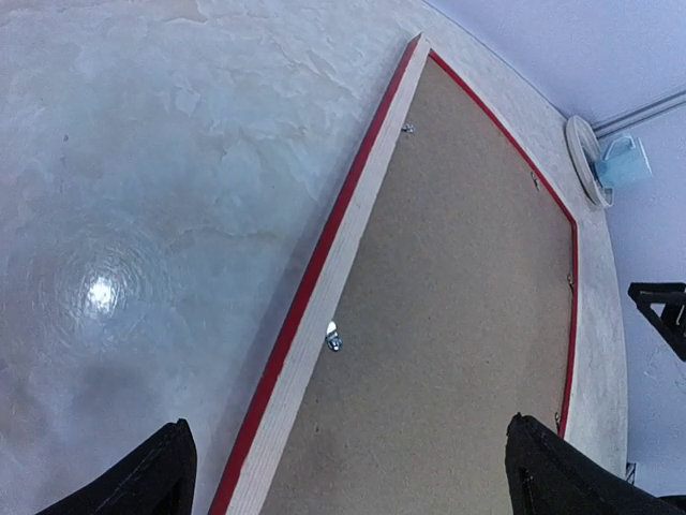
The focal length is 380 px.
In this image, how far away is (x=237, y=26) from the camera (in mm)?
221

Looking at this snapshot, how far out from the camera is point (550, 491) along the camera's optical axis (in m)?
0.07

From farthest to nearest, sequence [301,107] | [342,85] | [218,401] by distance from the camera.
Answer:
[342,85]
[301,107]
[218,401]

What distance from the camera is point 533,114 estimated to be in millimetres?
504

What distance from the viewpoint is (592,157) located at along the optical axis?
0.61 meters

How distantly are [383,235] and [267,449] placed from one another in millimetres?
143

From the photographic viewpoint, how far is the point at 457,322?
0.26m

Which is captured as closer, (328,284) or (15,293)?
(15,293)

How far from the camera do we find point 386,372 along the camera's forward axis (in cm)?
21.4

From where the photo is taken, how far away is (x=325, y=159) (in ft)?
0.78

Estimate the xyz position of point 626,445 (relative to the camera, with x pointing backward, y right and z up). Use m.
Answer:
(-0.521, 0.541, -0.359)

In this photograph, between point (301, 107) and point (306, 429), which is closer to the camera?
point (306, 429)

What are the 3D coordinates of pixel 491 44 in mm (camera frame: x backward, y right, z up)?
(-498, 231, 334)

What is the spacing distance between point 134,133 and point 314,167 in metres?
0.11

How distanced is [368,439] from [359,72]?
0.872 ft

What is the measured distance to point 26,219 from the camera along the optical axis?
0.13m

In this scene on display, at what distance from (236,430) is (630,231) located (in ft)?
2.69

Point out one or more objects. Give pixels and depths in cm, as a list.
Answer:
- saucer [584,161]: 54.3 cm
- pale blue mug [627,161]: 55.1 cm
